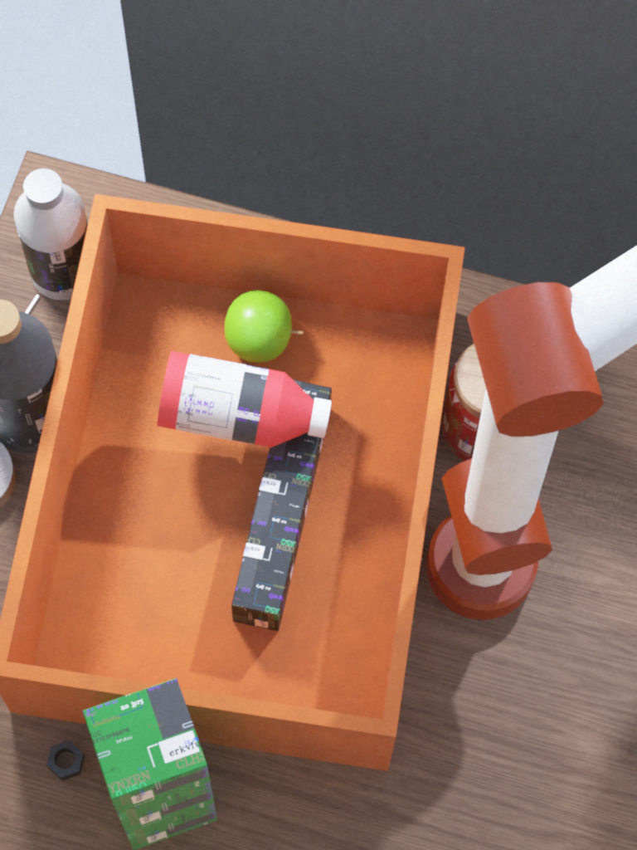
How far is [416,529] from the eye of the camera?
4.791ft

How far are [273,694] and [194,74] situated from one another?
2.502ft

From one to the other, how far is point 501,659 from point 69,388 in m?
0.40

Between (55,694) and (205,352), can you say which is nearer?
(55,694)

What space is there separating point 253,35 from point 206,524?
576 mm

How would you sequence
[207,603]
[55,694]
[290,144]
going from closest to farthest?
1. [55,694]
2. [207,603]
3. [290,144]

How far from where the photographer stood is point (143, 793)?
1316mm

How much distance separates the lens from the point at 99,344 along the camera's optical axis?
1.62m

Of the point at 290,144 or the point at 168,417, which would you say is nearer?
the point at 168,417

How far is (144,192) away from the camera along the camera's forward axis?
66.87 inches

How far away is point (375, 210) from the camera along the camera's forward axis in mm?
2177

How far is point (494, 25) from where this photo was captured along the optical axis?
178.6 centimetres

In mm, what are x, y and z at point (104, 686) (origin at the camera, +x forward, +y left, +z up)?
(1412, 155, -190)

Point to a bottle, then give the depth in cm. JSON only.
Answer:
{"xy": [237, 402], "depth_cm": 150.9}

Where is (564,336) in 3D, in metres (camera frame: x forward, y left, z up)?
(1.155, -0.146, 0.053)

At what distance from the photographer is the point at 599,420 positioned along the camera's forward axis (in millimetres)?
1625

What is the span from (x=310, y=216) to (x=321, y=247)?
2.226ft

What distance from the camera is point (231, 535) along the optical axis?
1579 millimetres
